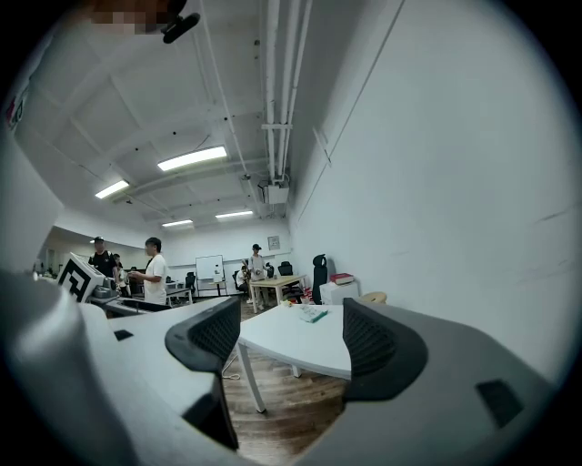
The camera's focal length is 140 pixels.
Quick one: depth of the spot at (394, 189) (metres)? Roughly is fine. About 0.67 m
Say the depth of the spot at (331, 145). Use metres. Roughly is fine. About 1.28 m
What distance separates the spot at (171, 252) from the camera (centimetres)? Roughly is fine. About 519 cm
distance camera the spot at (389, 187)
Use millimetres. About 700 mm
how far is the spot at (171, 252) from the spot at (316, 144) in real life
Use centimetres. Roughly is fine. About 712 cm
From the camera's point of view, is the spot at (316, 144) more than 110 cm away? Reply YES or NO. YES
